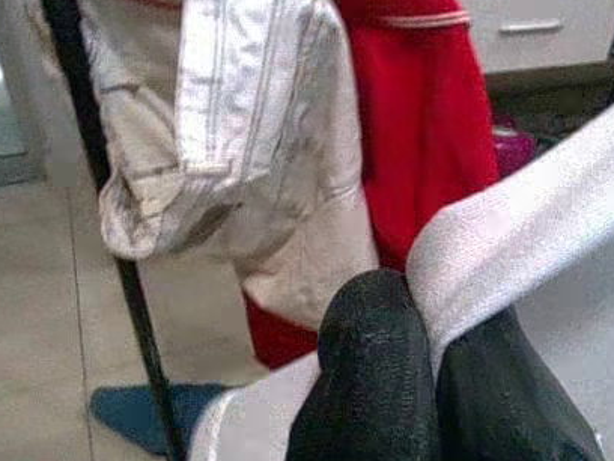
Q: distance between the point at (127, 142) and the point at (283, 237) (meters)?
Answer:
0.193m
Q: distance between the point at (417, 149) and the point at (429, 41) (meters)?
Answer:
0.101m
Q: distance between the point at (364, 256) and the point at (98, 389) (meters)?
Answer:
0.630m
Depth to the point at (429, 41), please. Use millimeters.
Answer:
555mm
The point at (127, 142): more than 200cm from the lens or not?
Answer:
no
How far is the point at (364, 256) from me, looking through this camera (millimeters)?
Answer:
658mm
